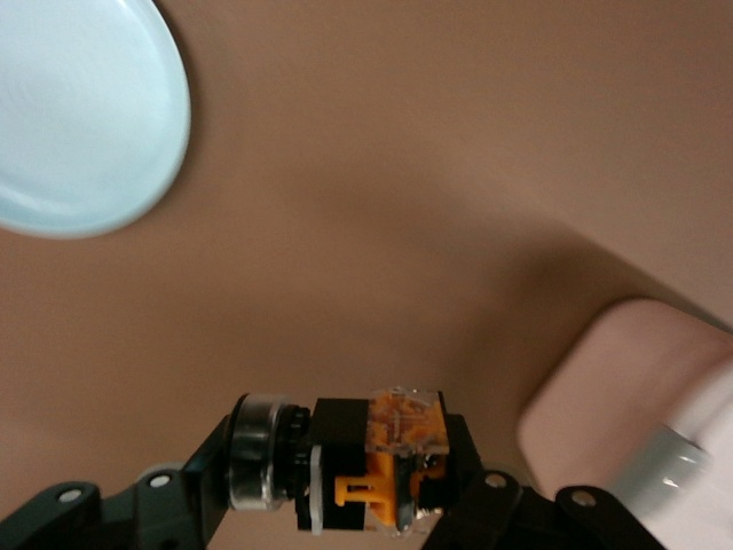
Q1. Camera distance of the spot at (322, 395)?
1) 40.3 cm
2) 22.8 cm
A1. 1

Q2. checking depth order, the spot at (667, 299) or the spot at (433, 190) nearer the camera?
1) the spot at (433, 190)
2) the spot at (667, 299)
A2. 1

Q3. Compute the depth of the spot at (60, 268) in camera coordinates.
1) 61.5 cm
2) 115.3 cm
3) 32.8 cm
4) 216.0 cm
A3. 3

